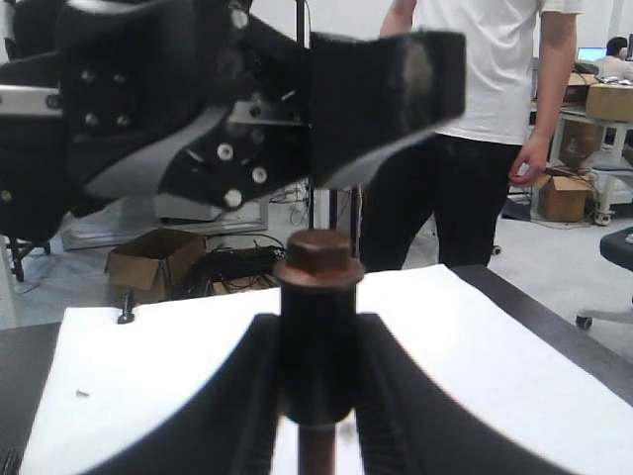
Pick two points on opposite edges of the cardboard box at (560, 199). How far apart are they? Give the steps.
Actual size: about 33.5 cm
Edges: (559, 221), (563, 176)
Size in pixels = sqrt((563 - 559)^2 + (221 - 176)^2) = 45 px
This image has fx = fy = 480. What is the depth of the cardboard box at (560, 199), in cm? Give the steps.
Depth = focal length * actual size / size in pixels = 480 * 33.5 / 45 = 357.3 cm
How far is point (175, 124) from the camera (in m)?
0.130
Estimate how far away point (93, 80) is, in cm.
14.4
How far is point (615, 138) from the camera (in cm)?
340.6
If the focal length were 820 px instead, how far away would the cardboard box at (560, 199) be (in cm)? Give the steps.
Depth = focal length * actual size / size in pixels = 820 * 33.5 / 45 = 610.4 cm
